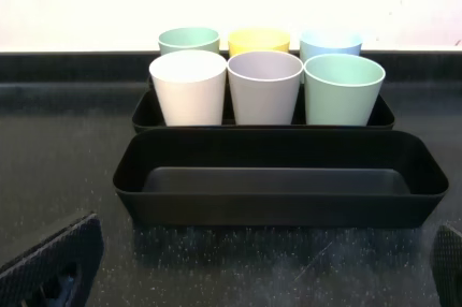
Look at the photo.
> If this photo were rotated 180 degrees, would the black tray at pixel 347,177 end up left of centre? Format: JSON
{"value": "yes"}
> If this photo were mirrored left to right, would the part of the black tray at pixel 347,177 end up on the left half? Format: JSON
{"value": "yes"}
